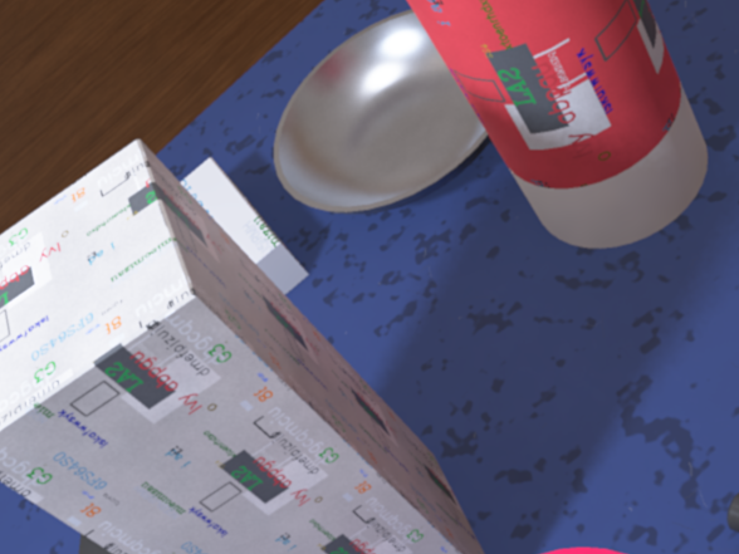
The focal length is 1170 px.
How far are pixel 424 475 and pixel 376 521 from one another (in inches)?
2.25

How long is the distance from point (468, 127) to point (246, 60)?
1643 millimetres

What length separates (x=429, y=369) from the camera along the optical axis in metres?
0.484

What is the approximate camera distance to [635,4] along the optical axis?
40.9 centimetres

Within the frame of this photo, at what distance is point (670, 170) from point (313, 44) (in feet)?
0.884

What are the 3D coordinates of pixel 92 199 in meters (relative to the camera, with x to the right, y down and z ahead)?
(-0.075, -0.021, 0.317)

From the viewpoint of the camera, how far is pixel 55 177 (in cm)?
221.8

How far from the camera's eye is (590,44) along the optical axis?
39.8cm

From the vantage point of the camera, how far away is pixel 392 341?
50.3 cm

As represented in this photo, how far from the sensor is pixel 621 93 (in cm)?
41.8

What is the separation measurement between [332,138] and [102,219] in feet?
0.947

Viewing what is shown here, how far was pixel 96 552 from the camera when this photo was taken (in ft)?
1.462

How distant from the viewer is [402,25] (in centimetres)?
58.9

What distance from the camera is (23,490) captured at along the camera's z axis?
295 millimetres

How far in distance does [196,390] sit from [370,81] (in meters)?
0.332

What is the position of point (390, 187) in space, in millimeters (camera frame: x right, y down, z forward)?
(10, -42, 554)

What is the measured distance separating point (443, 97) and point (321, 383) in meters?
0.264

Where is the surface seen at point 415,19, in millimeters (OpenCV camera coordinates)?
(23, -129, 585)
